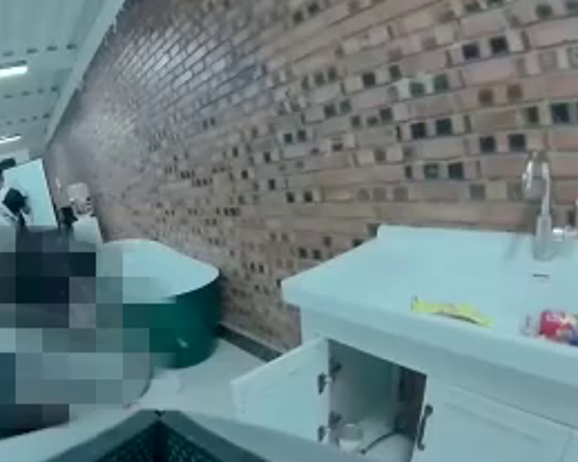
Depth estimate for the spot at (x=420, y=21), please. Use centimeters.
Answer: 93.1 centimeters
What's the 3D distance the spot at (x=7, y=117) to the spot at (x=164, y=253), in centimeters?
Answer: 427.0 centimeters
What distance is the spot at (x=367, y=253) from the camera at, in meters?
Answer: 1.067 meters
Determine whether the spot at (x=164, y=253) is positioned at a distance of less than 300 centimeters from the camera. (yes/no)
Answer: Yes
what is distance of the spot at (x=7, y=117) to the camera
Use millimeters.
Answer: 3921 millimeters
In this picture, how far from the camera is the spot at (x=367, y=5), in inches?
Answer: 39.9 inches
